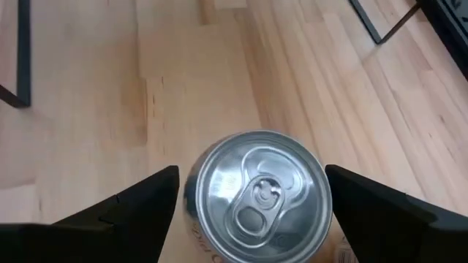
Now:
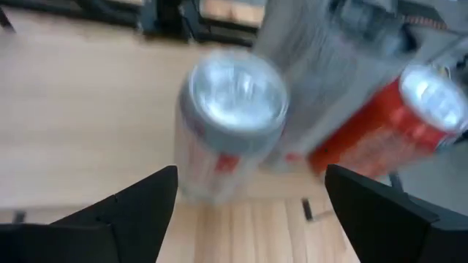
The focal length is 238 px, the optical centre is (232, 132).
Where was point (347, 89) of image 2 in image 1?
out of view
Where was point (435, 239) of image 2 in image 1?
on the gripper
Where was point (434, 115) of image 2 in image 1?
out of view
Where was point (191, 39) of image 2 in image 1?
out of view
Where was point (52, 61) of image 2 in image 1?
out of view
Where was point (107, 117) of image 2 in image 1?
out of view
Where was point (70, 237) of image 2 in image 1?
on the gripper
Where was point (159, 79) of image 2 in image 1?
out of view
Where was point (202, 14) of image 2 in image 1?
out of view
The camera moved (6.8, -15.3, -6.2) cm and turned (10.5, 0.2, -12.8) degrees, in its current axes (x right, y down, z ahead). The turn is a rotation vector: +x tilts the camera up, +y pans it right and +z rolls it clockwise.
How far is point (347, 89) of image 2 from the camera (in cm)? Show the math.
In image 1: out of view, so can't triangulate
Depth ≈ 15.0 cm
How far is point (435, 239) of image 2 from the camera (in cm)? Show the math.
In image 1: it moves with the camera, so can't triangulate
Depth ≈ 5.6 cm
